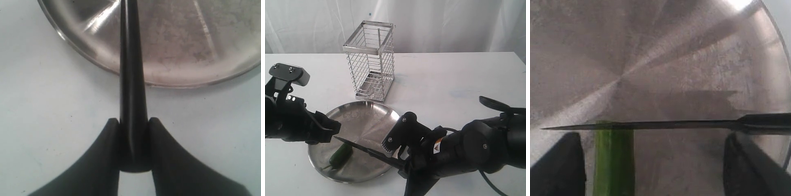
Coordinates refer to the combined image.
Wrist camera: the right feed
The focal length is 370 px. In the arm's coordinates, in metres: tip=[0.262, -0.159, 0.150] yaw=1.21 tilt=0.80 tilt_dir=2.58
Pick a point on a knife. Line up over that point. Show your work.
Knife: pixel (710, 123)
Spot straight below the gripper: (613, 190)
Error right in the picture ~ 0.072 m
Error up in the picture ~ 0.048 m
Picture right, in the arm's axes = (cos(yaw), sin(yaw)) = (cos(1.21), sin(1.21)) = (0.353, 0.936)
Picture up, in the arm's axes = (-sin(yaw), cos(yaw)) = (-0.936, 0.353)
Move = error right * picture right + error up * picture up = 0.072 * (0.353, 0.936) + 0.048 * (-0.936, 0.353) = (-0.020, 0.084) m
Goal = tip + move = (0.262, -0.159) + (-0.020, 0.084) = (0.242, -0.075) m
Length of the move = sqrt((-0.020)**2 + 0.084**2) = 0.086 m
Already lined up (within 0.02 m)? 0.086 >= 0.02, so no
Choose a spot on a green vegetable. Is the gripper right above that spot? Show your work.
Green vegetable: pixel (613, 183)
Spot straight below the gripper: (613, 190)
Error right in the picture ~ 0.001 m
Error up in the picture ~ 0.004 m
Picture right, in the arm's axes = (cos(yaw), sin(yaw)) = (cos(1.21), sin(1.21)) = (0.353, 0.936)
Picture up, in the arm's axes = (-sin(yaw), cos(yaw)) = (-0.936, 0.353)
Move = error right * picture right + error up * picture up = 0.001 * (0.353, 0.936) + 0.004 * (-0.936, 0.353) = (-0.003, 0.002) m
Goal = tip + move = (0.262, -0.159) + (-0.003, 0.002) = (0.259, -0.157) m
Length of the move = sqrt((-0.003)**2 + 0.002**2) = 0.004 m
Lined up (within 0.02 m)? 0.004 < 0.02, so yes
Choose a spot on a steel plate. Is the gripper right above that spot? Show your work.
Steel plate: pixel (598, 9)
Spot straight below the gripper: (613, 190)
Error right in the picture ~ -0.015 m
Error up in the picture ~ 0.136 m
Picture right, in the arm's axes = (cos(yaw), sin(yaw)) = (cos(1.21), sin(1.21)) = (0.353, 0.936)
Picture up, in the arm's axes = (-sin(yaw), cos(yaw)) = (-0.936, 0.353)
Move = error right * picture right + error up * picture up = -0.015 * (0.353, 0.936) + 0.136 * (-0.936, 0.353) = (-0.133, 0.034) m
Goal = tip + move = (0.262, -0.159) + (-0.133, 0.034) = (0.129, -0.125) m
Length of the move = sqrt((-0.133)**2 + 0.034**2) = 0.137 m
Lined up (within 0.02 m)? 0.137 >= 0.02, so no
